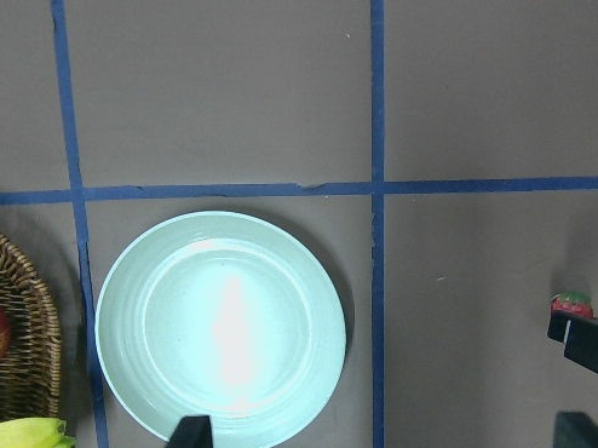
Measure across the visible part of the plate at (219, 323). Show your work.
Real size ≈ 19.6 cm
Opposite edges: (99, 298), (342, 364)
Size in pixels = √((342 − 99)² + (364 − 298)²) = 252 px
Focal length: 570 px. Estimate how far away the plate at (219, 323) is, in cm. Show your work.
Distance from the camera = focal length × real size / size in pixels = 570 × 19.6 / 252 = 44.3 cm
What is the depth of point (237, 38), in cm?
42.5
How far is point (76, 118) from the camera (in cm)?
43.8
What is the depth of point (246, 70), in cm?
42.9
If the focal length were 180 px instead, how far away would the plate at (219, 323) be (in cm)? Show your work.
Distance from the camera = focal length × real size / size in pixels = 180 × 19.6 / 252 = 14.0 cm
